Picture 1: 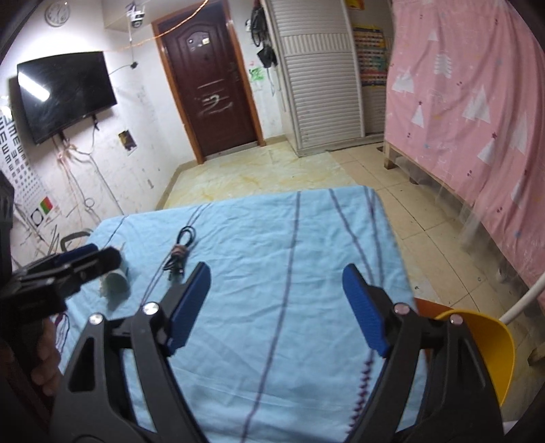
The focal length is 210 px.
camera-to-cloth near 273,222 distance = 0.26m.
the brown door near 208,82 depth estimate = 2.04m.
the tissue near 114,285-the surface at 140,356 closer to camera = The surface at 140,356.
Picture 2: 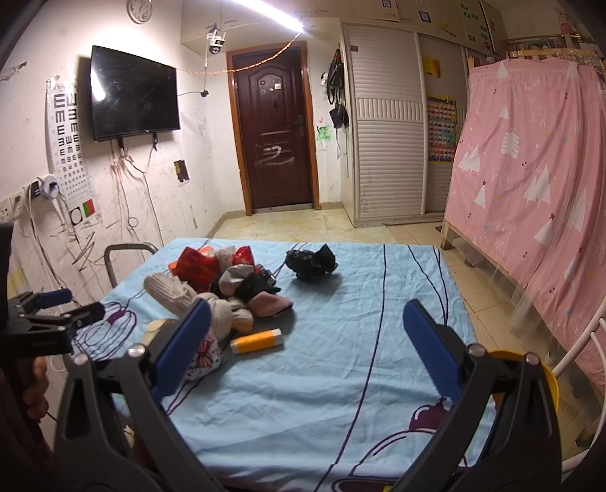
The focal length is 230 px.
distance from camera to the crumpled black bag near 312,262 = 0.32m.
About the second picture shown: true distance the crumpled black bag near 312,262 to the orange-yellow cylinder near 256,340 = 0.14m.
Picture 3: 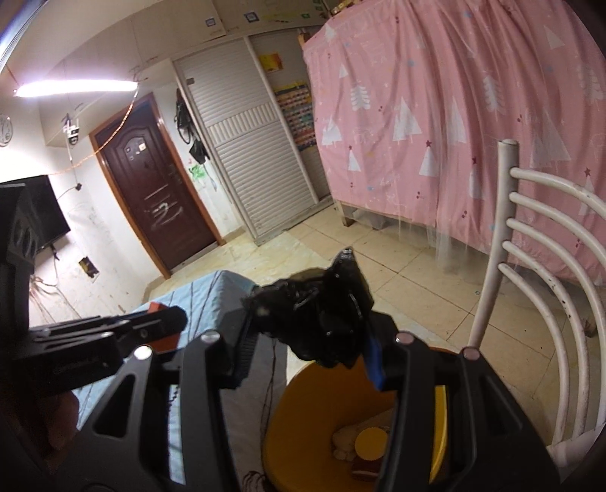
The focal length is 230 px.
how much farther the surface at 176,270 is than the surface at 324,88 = 1.18m.
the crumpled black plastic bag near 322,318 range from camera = 0.09m.
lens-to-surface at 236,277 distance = 0.42m.
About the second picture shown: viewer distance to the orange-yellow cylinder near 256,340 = 0.23m.
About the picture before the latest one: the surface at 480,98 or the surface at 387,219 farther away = The surface at 387,219.
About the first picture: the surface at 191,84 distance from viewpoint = 2.00m.
